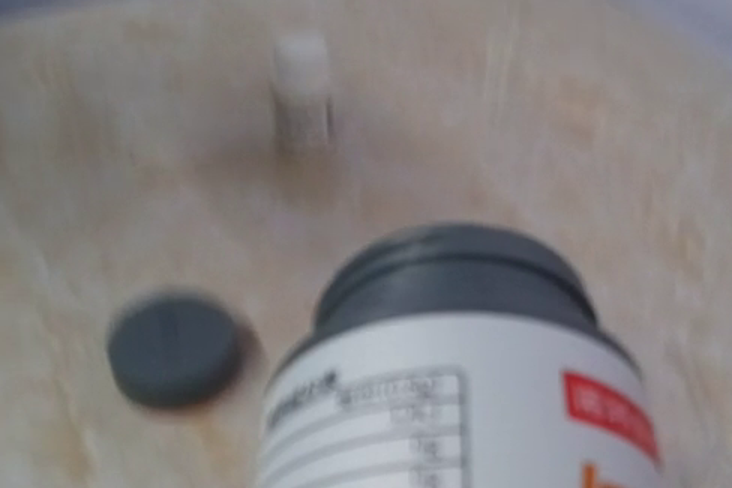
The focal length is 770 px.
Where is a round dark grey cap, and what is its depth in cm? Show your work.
Location: (173, 341)
Edge pixels: (109, 362), (239, 336)
Size in pixels = √((239 - 109)² + (362 - 336)²) = 133 px
Physical size ≈ 5.1 cm
Distance = focal length · physical size / size in pixels = 770 · 5.1 / 133 = 29.5 cm
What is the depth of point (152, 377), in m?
0.27
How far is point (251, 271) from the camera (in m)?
0.35
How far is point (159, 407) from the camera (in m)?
0.28
